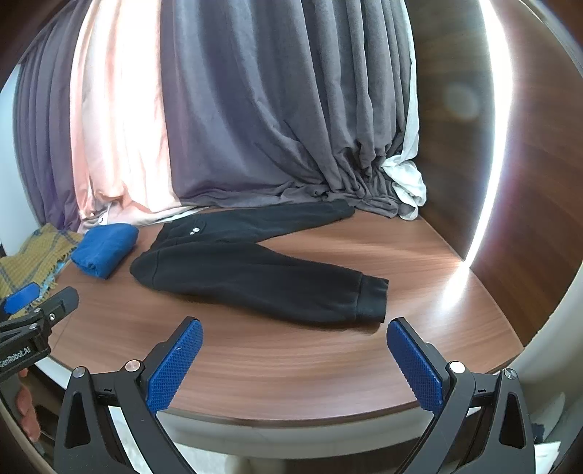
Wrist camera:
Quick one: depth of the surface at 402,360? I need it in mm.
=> 86mm
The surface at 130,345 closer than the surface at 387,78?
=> yes
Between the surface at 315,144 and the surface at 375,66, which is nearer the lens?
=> the surface at 375,66
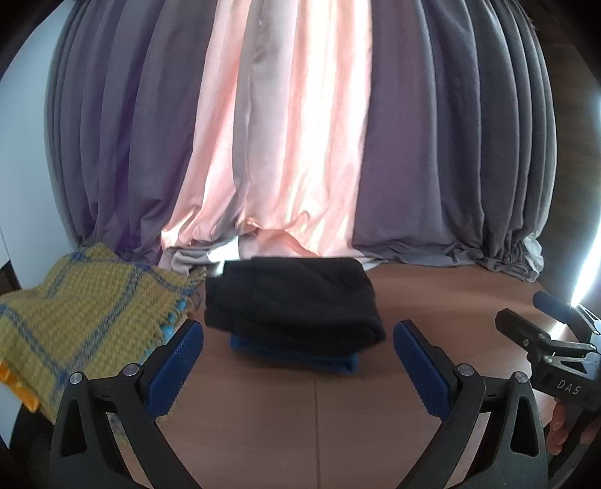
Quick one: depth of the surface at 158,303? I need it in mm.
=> 456mm
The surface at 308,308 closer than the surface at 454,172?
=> yes
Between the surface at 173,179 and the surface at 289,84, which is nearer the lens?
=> the surface at 289,84
